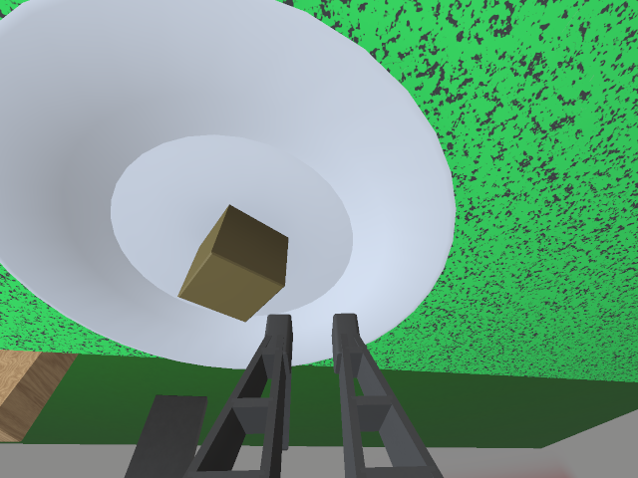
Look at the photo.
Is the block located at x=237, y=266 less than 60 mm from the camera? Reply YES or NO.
NO.
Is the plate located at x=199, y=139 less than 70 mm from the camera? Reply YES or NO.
NO.
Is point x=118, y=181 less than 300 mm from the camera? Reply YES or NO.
YES.
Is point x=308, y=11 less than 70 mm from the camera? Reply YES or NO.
NO.
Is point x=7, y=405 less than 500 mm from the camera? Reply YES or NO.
NO.
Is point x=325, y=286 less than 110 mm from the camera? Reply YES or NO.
NO.
